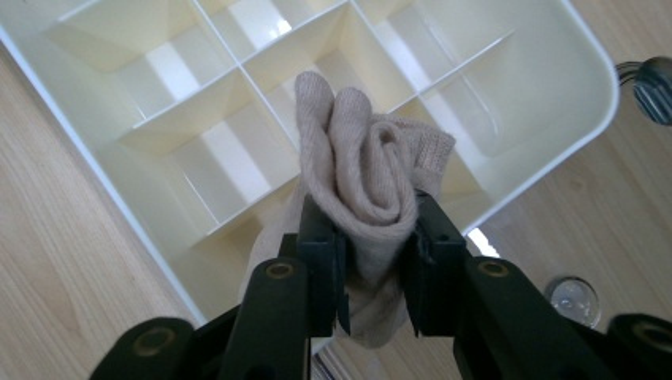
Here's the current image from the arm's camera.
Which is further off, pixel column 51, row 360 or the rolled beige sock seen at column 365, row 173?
pixel column 51, row 360
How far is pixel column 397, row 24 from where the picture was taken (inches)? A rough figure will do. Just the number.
9
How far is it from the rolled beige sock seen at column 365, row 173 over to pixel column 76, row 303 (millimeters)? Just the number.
195
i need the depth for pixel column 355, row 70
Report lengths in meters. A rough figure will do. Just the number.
0.21
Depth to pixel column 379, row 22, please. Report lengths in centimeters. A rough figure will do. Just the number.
22
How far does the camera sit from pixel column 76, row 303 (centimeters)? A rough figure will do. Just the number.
19
